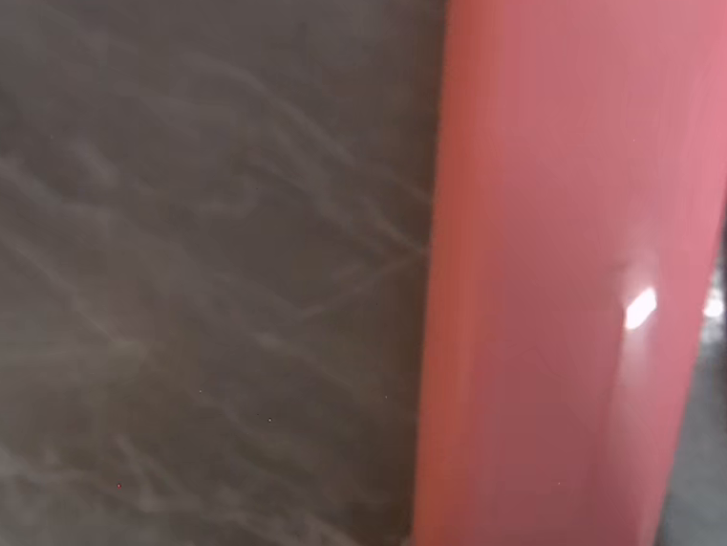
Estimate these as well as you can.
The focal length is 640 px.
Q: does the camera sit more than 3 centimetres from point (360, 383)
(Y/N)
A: Y
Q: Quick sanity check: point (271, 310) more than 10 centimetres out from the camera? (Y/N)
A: N
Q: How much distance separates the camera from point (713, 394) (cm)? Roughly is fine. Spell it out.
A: seven centimetres
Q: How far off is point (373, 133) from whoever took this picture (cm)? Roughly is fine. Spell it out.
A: seven centimetres
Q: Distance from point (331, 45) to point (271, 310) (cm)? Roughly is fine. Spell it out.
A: three centimetres
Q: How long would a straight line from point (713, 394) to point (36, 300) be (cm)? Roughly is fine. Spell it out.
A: eight centimetres
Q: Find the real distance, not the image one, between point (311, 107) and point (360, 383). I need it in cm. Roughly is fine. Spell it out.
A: three centimetres
